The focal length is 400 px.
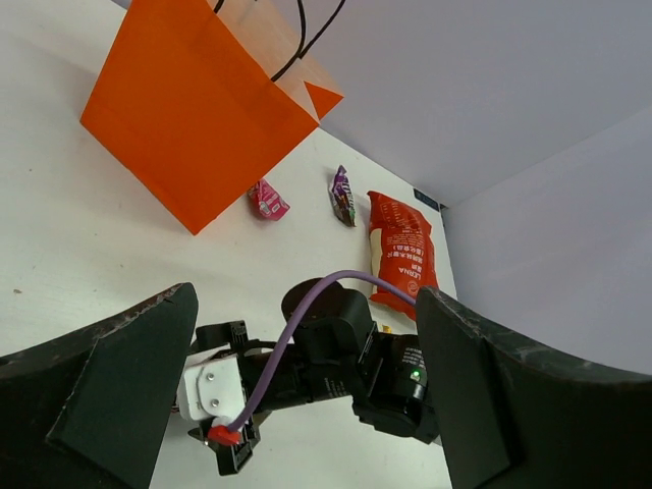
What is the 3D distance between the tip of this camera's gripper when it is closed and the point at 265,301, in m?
0.462

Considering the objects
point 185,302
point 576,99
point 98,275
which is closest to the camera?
point 185,302

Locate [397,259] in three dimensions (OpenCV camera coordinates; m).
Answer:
(0.145, 0.020, 0.732)

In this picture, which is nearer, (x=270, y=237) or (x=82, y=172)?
(x=82, y=172)

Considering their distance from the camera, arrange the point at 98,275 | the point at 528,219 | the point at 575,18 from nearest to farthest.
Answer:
the point at 98,275 → the point at 575,18 → the point at 528,219

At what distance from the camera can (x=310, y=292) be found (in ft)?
1.102

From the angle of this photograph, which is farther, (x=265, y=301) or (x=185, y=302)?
(x=265, y=301)

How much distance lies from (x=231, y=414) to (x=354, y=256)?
0.501 metres

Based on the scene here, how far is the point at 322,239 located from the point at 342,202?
10.0 cm

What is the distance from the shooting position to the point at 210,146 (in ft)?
1.469

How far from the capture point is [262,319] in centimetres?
58.4

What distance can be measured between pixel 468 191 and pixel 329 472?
0.812 meters

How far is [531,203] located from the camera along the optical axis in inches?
38.15

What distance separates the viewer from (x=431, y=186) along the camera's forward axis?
1.071m

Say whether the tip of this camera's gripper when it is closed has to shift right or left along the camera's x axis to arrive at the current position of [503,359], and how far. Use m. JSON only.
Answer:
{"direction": "right", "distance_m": 0.042}

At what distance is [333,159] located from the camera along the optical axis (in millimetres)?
859

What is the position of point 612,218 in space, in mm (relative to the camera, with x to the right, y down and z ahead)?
(613, -62, 823)

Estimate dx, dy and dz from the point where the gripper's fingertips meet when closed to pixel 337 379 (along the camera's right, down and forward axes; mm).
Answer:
(23, 102, 212)

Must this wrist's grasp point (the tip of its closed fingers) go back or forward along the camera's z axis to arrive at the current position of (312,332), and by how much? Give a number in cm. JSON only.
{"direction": "forward", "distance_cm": 18.3}

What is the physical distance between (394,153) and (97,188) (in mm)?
669

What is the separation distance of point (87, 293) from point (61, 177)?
0.482ft

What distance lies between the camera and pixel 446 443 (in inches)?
4.44

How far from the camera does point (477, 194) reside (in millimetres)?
1097

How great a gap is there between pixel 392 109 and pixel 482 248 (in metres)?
0.442

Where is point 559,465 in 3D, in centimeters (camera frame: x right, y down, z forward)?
(3.9, 3.5, 6.3)

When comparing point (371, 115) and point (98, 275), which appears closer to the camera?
point (98, 275)

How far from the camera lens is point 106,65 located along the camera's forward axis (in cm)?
43.6
